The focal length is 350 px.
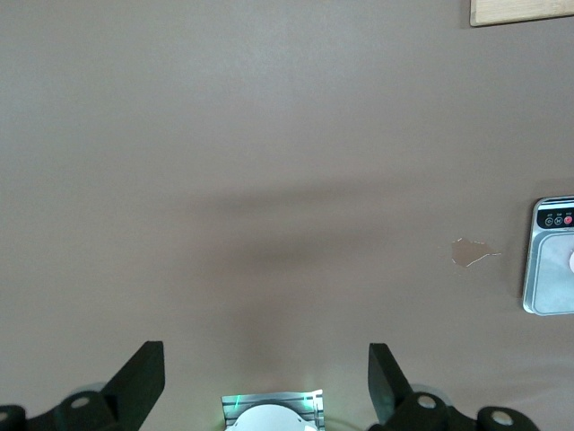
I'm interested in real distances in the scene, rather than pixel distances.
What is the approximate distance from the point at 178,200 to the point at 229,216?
0.279 feet

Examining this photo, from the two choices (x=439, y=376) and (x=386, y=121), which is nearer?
(x=386, y=121)

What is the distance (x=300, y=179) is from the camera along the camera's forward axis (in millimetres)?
545

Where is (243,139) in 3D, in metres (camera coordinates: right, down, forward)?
(-0.070, -0.121, 0.526)

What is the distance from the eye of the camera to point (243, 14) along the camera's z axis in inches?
18.71

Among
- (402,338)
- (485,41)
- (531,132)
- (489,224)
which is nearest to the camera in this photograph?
(485,41)

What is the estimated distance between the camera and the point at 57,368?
0.657 m

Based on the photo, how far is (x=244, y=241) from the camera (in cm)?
57.7

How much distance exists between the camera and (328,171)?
1.776ft

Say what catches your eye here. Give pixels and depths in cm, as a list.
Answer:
- scale [549,256]: 54.9 cm

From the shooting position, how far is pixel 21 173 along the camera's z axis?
542 millimetres

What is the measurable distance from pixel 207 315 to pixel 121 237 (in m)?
0.199

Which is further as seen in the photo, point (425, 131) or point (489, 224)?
point (489, 224)

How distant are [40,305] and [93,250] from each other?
0.515ft

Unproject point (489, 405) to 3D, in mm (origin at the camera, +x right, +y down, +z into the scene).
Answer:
(395, 368, 683)

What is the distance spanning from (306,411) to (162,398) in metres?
0.285

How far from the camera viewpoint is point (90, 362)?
653mm

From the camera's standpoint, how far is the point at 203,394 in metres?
0.676
